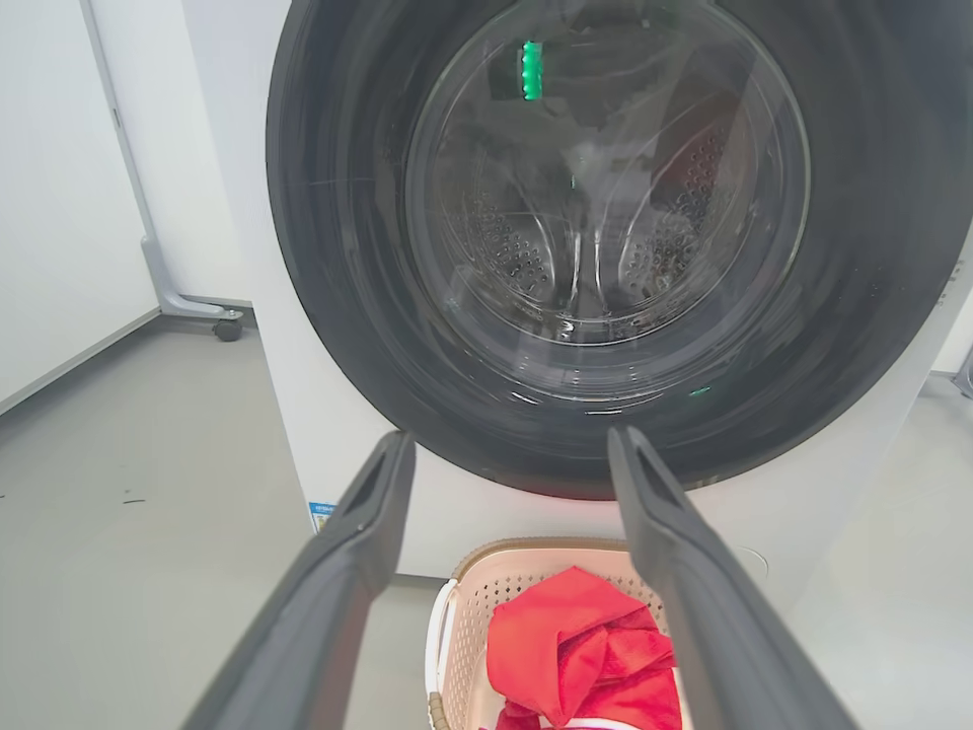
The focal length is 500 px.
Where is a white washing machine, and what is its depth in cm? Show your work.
Position in the image: (618, 201)
Endpoints: (255, 304), (957, 304)
Size in pixels = 957 - 255 = 702 px
True size: about 54.7 cm
Distance = focal length * true size / size in pixels = 500 * 54.7 / 702 = 39.0 cm
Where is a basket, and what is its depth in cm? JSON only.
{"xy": [510, 564], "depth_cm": 49.3}
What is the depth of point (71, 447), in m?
0.79
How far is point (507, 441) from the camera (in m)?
0.42
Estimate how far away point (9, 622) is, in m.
0.53
